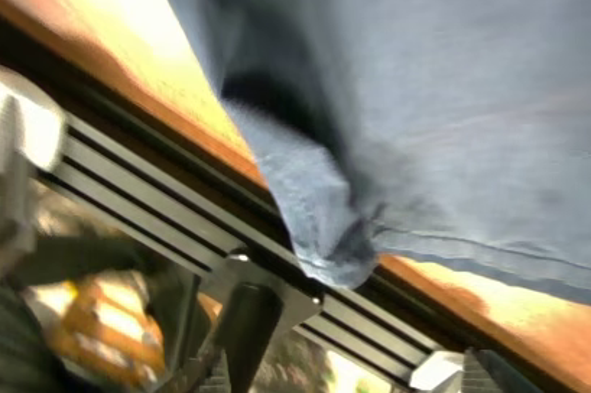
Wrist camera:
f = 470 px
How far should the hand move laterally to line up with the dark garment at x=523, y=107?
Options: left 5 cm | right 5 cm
right 5 cm
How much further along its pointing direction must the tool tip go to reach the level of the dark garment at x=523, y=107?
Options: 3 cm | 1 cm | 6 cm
6 cm
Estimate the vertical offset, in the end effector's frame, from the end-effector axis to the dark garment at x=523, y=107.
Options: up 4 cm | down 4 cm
up 4 cm
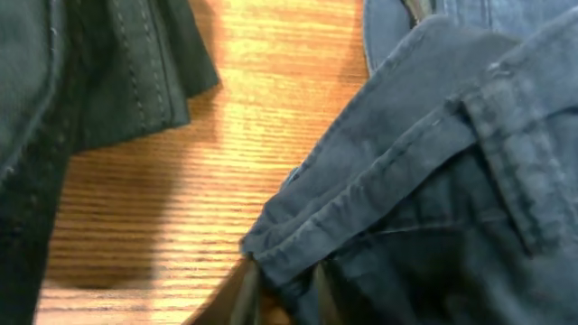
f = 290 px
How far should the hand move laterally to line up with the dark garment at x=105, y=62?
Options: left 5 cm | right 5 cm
left 5 cm
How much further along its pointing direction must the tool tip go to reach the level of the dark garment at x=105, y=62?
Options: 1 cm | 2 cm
1 cm
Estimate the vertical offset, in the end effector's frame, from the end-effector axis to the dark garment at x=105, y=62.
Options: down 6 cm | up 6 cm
up 6 cm
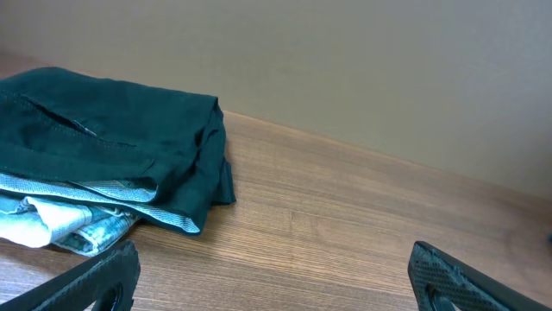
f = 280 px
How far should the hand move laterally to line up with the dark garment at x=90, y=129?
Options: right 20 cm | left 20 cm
left 20 cm
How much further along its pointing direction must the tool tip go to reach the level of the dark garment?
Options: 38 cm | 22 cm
22 cm
